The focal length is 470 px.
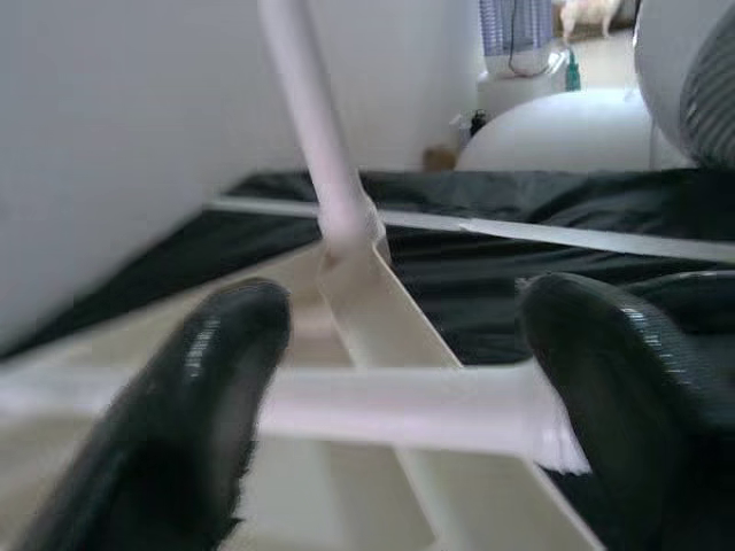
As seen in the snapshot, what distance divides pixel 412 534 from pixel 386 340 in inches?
4.99

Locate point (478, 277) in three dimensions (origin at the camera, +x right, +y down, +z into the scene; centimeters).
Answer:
(9.3, 0.4, 40.8)

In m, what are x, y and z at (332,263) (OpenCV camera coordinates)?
(-0.034, -0.008, 0.405)

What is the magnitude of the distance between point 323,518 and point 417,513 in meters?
0.05

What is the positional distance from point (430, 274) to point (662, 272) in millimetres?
185

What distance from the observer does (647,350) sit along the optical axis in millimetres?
64

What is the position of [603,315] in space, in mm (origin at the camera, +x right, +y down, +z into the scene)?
(37, 7, 75)

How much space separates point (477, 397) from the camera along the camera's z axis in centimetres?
20.7

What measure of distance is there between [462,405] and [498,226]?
11.01 inches

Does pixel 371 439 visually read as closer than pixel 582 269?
Yes

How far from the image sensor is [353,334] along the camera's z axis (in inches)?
13.10

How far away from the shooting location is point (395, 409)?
22.0 cm

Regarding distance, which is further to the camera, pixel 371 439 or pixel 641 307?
pixel 371 439

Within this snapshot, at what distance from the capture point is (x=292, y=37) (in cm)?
32.4

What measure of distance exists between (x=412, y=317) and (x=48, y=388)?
0.25 metres

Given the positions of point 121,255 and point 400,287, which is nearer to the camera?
point 400,287

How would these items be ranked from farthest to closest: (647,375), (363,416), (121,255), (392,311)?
(121,255) > (392,311) > (363,416) > (647,375)

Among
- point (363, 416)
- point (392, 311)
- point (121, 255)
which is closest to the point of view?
point (363, 416)

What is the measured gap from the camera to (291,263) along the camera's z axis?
419 millimetres

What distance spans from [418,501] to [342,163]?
25.5cm

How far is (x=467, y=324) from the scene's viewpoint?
1.183ft

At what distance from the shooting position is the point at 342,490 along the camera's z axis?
251mm

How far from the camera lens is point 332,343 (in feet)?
1.10
